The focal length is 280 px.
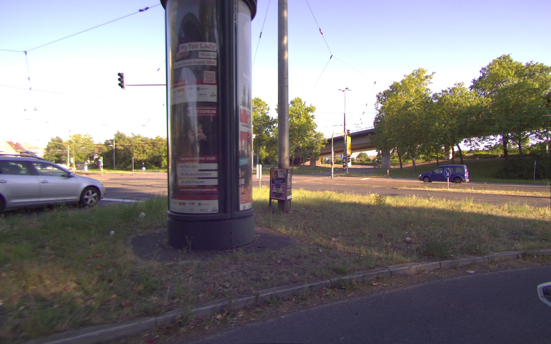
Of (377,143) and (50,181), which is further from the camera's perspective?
(377,143)

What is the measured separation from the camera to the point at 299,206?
28.2 ft

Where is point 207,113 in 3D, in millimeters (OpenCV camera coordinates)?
(-1094, -914, 4394)

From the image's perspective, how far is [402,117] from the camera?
4662cm

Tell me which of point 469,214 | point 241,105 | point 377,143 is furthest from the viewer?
point 377,143

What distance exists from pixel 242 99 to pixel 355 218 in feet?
13.3

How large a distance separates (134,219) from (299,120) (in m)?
58.7

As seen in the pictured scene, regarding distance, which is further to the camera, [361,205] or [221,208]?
[361,205]

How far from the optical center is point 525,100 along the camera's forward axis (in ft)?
116

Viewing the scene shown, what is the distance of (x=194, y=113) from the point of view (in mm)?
4413

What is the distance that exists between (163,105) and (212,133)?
109 centimetres

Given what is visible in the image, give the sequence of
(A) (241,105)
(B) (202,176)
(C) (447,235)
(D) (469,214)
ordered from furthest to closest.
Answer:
(D) (469,214) → (C) (447,235) → (A) (241,105) → (B) (202,176)

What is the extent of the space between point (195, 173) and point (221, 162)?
44 cm

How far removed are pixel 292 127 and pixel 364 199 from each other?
56488 millimetres

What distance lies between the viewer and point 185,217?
4.37 meters

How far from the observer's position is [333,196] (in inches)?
427

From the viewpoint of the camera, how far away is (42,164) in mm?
8103

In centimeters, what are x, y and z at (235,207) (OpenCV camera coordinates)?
(-70, 53, 464)

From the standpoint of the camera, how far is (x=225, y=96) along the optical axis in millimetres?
4558

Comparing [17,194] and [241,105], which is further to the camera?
[17,194]

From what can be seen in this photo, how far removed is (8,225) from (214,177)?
422cm

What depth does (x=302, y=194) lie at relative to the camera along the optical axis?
1095cm

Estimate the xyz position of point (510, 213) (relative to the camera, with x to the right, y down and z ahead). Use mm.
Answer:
(7149, 1166, 8682)
